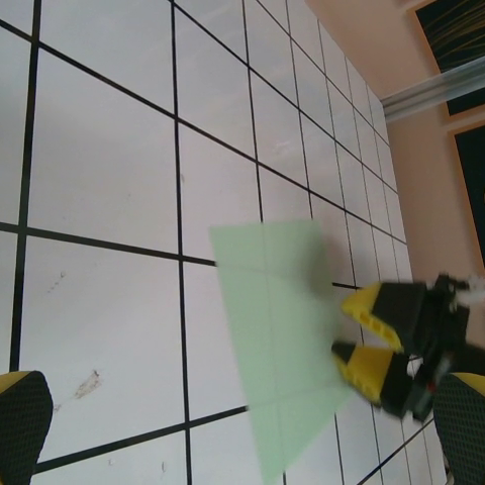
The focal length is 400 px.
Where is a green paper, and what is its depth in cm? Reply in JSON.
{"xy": [282, 310], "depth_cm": 34.3}
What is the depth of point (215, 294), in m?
0.276
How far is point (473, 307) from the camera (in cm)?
72.6
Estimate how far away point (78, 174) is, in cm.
20.7
